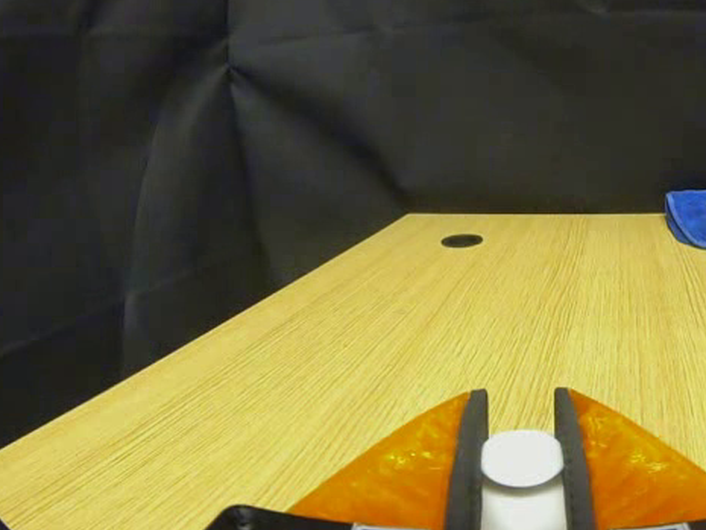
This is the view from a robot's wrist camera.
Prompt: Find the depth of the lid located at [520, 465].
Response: roughly 4.1 in

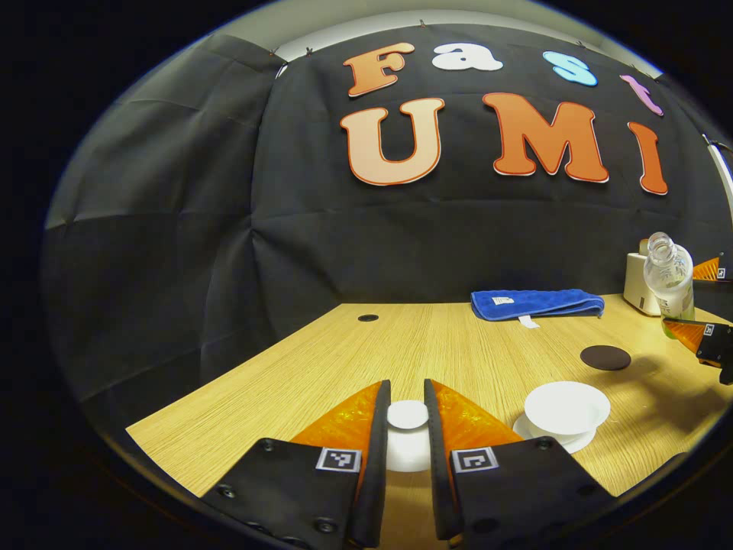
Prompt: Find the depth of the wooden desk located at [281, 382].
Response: roughly 13.1 in

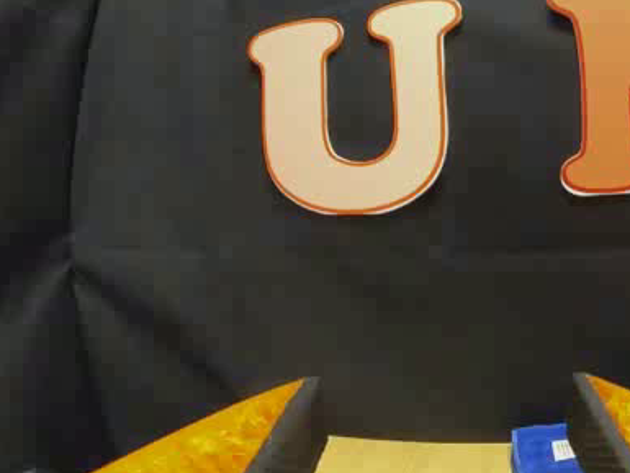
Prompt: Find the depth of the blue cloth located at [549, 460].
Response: roughly 21.0 in

